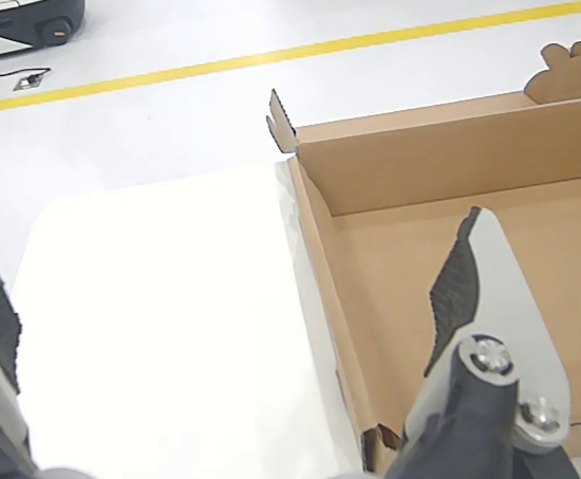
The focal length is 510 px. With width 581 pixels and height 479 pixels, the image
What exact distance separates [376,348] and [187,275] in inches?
5.87

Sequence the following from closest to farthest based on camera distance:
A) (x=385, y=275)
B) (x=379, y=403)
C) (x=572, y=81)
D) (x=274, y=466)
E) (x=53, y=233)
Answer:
(x=379, y=403) → (x=274, y=466) → (x=385, y=275) → (x=53, y=233) → (x=572, y=81)

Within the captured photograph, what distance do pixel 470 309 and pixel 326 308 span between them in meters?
0.189

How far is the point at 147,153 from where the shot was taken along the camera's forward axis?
64.51 inches

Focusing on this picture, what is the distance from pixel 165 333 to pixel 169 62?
191.9 cm

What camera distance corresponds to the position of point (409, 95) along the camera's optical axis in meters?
1.761

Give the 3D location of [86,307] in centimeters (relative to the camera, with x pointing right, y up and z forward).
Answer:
(-15.5, -5.3, 37.4)

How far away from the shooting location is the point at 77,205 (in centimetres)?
45.0

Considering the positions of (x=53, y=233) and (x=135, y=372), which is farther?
(x=53, y=233)

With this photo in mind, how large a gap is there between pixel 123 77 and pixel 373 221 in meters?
1.870

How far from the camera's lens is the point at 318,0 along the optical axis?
2335mm

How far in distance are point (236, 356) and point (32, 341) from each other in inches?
6.00

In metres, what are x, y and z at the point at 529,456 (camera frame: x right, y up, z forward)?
(0.036, -0.033, 0.086)

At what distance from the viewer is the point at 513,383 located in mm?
84

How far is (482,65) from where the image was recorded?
185.9cm

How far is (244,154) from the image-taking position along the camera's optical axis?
5.272 feet

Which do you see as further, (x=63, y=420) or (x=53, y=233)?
(x=53, y=233)

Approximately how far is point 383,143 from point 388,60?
1.653 metres

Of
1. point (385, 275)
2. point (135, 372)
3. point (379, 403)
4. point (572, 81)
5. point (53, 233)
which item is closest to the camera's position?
point (379, 403)

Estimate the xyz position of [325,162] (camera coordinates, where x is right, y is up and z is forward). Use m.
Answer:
(0.028, 0.060, 0.402)

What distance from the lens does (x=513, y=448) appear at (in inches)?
3.36

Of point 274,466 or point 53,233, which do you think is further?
point 53,233

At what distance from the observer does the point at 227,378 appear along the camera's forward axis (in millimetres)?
337
